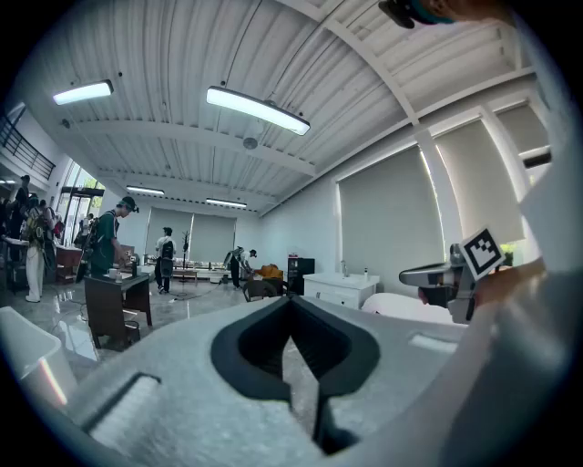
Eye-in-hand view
### So how far away from us is point column 278, row 230 in this picture (m)? A rough figure will do.
4.4

### How far away from the viewer does point column 201, row 242 sit (m)? A rough figure will do.
4.2

### Distance from point column 294, row 287 to point column 201, row 242 (m)? A rough figure will do.
3.6

### If I'm looking through this camera, how far away is point column 351, row 216 (m)? A rough figure will do.
2.3

### How far off is point column 294, row 287 from whoever took this picture (m)? A rough figure will do.
2.6

### From where this photo was taken, how far away is point column 407, row 166 (m)? A rough figure will do.
1.5

### Work out how far point column 357, row 234 is from the camera's viewpoint. Use m. A rough figure will do.
2.1

